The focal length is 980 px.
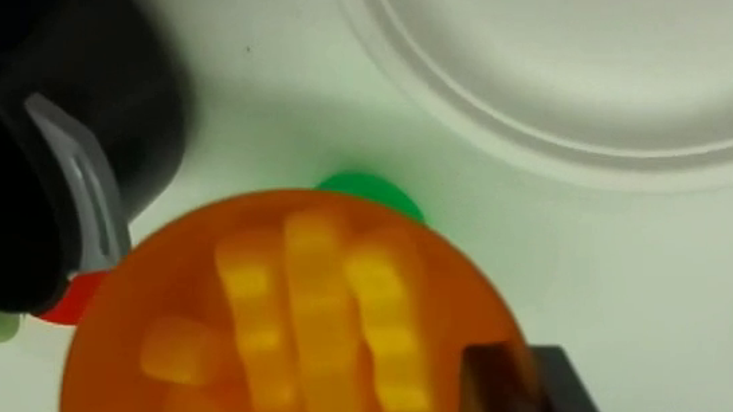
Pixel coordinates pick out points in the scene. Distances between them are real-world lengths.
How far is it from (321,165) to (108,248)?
8.9cm

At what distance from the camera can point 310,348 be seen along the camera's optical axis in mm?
169

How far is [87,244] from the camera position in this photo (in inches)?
12.70

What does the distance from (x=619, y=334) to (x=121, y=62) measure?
203 mm

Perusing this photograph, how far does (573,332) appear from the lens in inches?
14.61

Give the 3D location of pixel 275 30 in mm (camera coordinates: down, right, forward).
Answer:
(-60, -31, 342)

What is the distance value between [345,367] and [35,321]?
388 mm

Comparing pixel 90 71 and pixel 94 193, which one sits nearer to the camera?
pixel 94 193

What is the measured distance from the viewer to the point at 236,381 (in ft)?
0.57

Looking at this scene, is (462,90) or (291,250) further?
(462,90)

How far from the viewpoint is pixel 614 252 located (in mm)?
342

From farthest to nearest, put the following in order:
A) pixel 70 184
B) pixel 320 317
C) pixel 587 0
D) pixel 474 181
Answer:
1. pixel 474 181
2. pixel 70 184
3. pixel 587 0
4. pixel 320 317

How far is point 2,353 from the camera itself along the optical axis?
0.55m

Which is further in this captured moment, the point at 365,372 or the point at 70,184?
the point at 70,184

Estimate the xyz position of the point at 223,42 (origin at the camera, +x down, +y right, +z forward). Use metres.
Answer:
(-0.058, -0.051, 0.353)

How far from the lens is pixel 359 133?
35.4cm

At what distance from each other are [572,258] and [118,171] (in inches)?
6.31

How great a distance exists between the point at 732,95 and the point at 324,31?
5.10 inches

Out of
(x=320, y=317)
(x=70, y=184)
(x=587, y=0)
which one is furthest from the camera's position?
(x=70, y=184)

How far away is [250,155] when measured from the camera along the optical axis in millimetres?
381

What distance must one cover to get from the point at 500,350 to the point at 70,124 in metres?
0.18

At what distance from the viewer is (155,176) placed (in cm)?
35.8

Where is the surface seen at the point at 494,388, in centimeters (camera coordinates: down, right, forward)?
(2.8, 1.9, 14.9)
